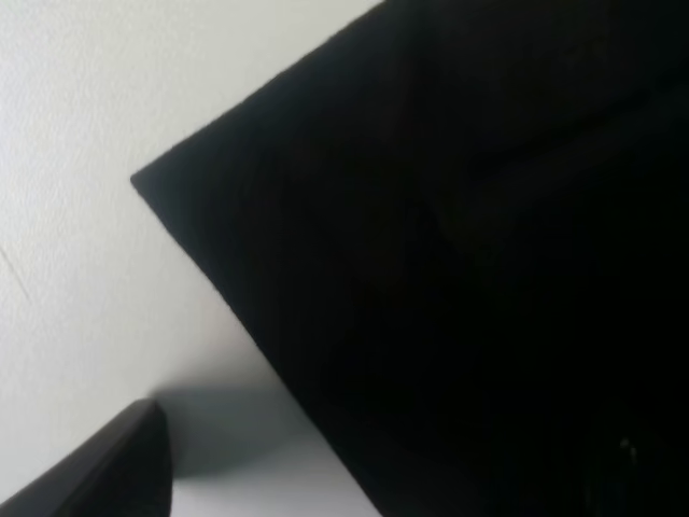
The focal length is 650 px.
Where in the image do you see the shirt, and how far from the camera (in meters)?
(452, 269), 0.114 meters

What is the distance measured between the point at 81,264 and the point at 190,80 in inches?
1.48

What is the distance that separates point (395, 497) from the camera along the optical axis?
0.417 ft

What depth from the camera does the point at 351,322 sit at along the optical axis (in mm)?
116

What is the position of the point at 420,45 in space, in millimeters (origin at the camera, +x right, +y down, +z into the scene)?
(12, -33, 103)

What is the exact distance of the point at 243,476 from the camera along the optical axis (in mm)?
130

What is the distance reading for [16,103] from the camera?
106 millimetres

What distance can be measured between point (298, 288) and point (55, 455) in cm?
6.0

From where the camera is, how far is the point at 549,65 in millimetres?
104

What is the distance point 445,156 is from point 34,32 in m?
0.07

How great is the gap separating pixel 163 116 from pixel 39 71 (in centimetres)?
2.0

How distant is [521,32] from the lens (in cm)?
10.3

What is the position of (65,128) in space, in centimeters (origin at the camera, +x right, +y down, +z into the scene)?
(-4.5, -2.0, 10.7)

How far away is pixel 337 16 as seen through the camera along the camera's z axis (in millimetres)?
102

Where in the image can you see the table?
(86, 215)

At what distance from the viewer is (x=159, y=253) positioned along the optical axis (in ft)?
0.37
